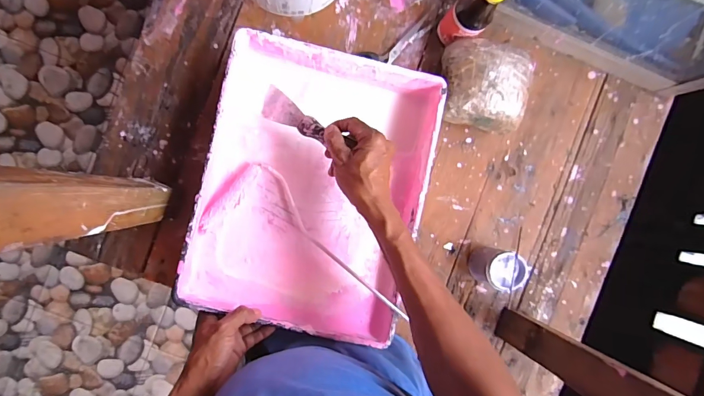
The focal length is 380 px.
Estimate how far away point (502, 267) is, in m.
0.53
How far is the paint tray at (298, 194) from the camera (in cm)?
49.7
